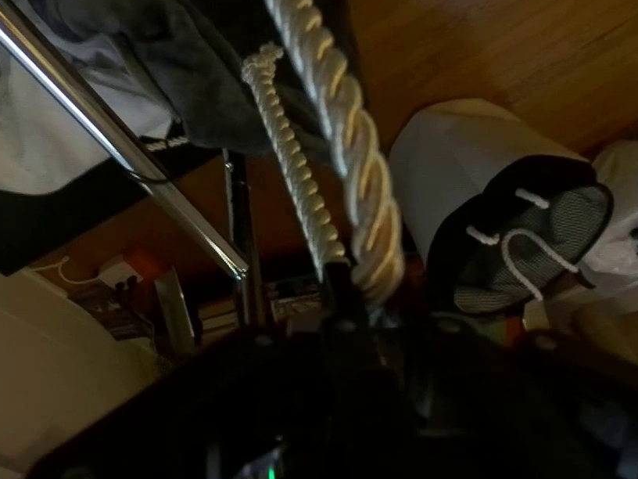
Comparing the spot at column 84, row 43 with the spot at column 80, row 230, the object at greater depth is the spot at column 80, row 230.
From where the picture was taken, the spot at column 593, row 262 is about 156.1 centimetres away.
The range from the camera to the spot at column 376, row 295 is 15.5 centimetres.
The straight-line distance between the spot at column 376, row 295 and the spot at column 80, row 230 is 87.1 centimetres.
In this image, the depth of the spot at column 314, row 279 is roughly 165.1 centimetres.
